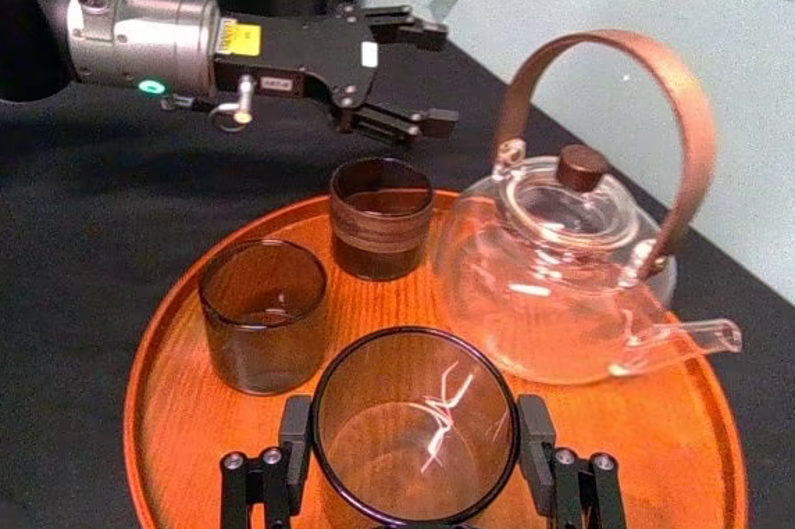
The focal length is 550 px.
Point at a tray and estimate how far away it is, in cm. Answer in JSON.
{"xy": [665, 422], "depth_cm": 30.8}
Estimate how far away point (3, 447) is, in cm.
26.8
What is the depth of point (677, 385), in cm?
32.9
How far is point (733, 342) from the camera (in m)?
0.250
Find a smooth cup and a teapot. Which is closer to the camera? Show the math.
Smooth cup: at (263, 286), depth: about 33.1 cm
Teapot: at (553, 270), depth: about 28.8 cm
Depths: 28.8 < 33.1
Answer: teapot
